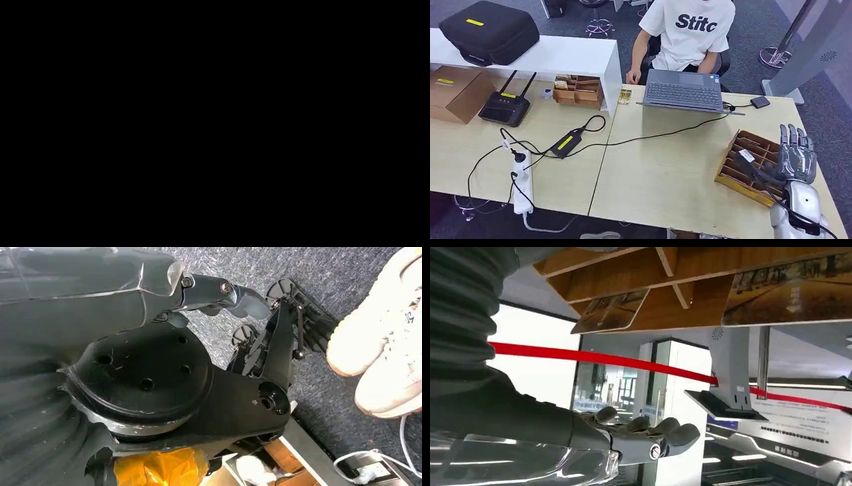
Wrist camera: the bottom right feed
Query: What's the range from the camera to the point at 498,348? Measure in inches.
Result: 36.5 in.
